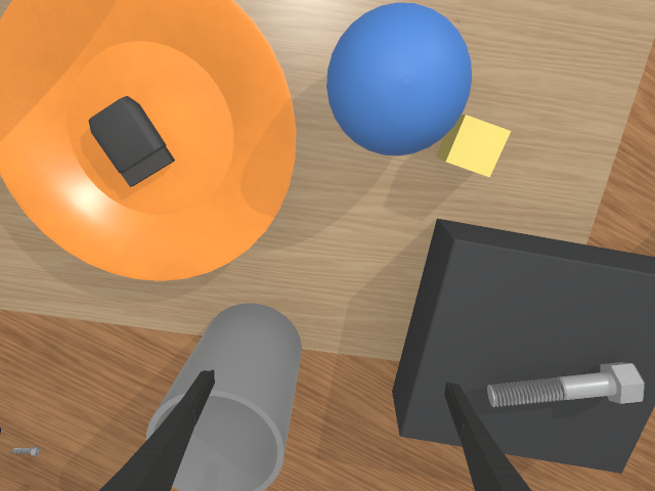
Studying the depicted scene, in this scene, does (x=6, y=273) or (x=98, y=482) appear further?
(x=98, y=482)

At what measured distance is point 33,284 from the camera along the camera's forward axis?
0.28 metres

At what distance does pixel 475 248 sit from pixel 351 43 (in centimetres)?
11.3

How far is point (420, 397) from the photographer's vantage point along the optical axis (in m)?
0.24

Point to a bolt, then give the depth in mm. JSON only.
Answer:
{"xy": [570, 387], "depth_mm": 222}

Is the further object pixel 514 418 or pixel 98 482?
pixel 98 482

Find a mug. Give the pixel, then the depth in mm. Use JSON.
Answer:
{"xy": [247, 375], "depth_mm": 207}

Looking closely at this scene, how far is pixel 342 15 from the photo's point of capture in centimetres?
22.5

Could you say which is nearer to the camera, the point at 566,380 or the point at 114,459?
the point at 566,380

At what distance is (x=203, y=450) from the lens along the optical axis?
0.23 metres

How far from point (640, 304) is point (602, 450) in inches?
3.67

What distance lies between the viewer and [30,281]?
0.913ft

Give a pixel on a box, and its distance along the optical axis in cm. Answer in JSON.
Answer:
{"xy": [528, 332], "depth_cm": 22.8}

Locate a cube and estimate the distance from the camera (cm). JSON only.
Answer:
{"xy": [473, 144], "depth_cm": 21.8}

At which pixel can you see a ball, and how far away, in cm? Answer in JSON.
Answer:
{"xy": [399, 79], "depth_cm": 17.1}

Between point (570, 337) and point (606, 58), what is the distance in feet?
0.49

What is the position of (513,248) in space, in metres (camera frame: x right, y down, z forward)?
(0.094, 0.001, 0.218)

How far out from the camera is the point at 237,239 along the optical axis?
24.7 centimetres

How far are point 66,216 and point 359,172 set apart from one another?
0.17 metres

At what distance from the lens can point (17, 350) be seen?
295 millimetres

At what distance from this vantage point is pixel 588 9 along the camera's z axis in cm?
22.0

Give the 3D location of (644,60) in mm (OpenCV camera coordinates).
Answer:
(166, -97, 226)

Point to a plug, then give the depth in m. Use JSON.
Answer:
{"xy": [130, 140], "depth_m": 0.234}
